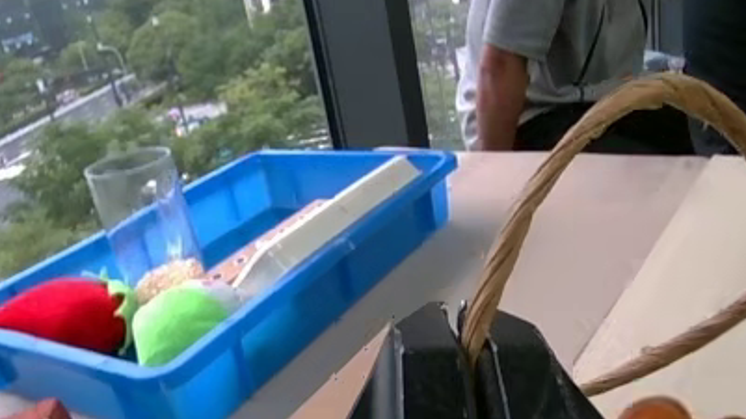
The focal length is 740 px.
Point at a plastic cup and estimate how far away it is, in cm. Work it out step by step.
Pixel: (136, 187)
Endpoints: (104, 226), (183, 200)
Span in the image = sqrt((183 - 104)**2 + (226 - 200)**2) = 83 px
Physical span ~ 5.6 cm
Distance from the camera = focal length * physical span / span in the image = 740 * 5.6 / 83 = 49.9 cm
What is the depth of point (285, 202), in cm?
69.9
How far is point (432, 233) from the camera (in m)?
0.606
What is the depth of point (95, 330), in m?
0.481
